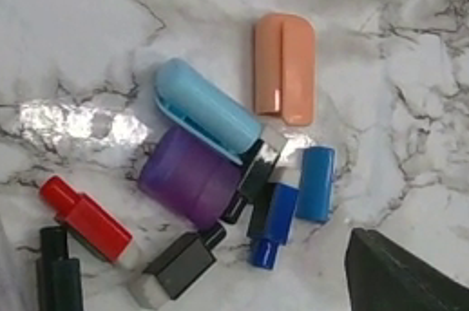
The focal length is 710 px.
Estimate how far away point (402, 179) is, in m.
0.320
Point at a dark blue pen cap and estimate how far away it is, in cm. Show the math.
Position in the image: (319, 161)
Endpoints: (312, 219), (320, 147)
Span in the image = √((320 - 312)² + (219 - 147)²) = 72 px
True span ≈ 2.9 cm
Depth = focal length × true span / span in the image = 710 × 2.9 / 72 = 28.6 cm
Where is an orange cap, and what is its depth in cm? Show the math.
Position in the image: (283, 35)
Endpoints: (285, 15), (285, 122)
Span in the image = 122 - 15 = 107 px
True span ≈ 4.1 cm
Depth = focal length × true span / span in the image = 710 × 4.1 / 107 = 27.2 cm
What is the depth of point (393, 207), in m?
0.317
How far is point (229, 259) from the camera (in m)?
0.275
